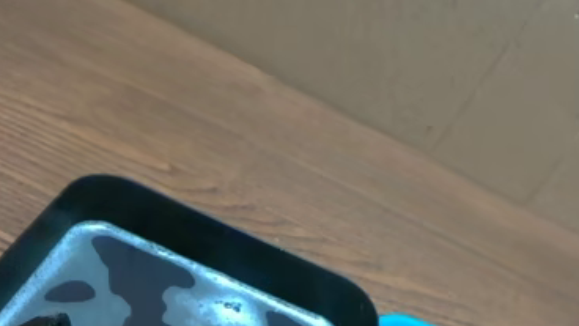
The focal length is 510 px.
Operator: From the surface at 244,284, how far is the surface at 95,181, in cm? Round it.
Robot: 10 cm
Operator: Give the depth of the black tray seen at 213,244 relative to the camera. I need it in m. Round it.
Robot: 0.31 m
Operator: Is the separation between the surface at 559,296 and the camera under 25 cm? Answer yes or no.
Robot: No
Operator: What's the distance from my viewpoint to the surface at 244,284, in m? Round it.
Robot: 0.31 m
